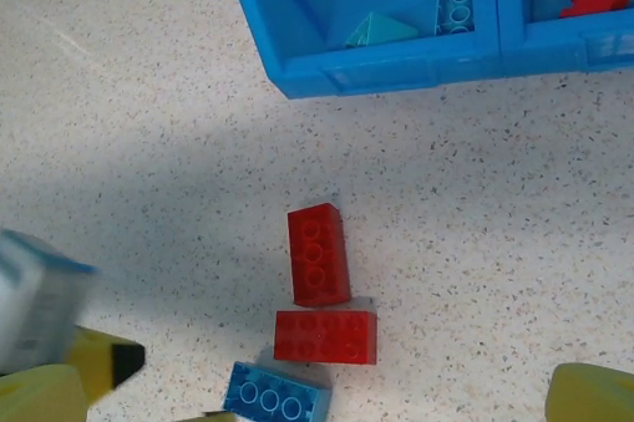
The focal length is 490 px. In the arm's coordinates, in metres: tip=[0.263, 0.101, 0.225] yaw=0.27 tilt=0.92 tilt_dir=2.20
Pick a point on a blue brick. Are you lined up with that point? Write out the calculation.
Blue brick: pixel (275, 402)
Where the gripper would land if lowered vertically: (476, 394)
Gap right in the image ≈ -0.119 m
Gap up in the image ≈ -0.003 m
Image right, in the arm's axes = (cos(yaw), sin(yaw)) = (cos(0.27), sin(0.27)) = (0.964, 0.267)
Image up, in the arm's axes = (-sin(yaw), cos(yaw)) = (-0.267, 0.964)
Move = gap right × image right + gap up × image up = -0.119 × (0.964, 0.267) + (-0.003) × (-0.267, 0.964) = (-0.114, -0.035) m
New position = tip + move = (0.263, 0.101) + (-0.114, -0.035) = (0.149, 0.066) m
Length of the move = √((-0.114)² + (-0.035)²) = 0.119 m
Lined up (within 0.02 m)? 0.119 ≥ 0.02, so no
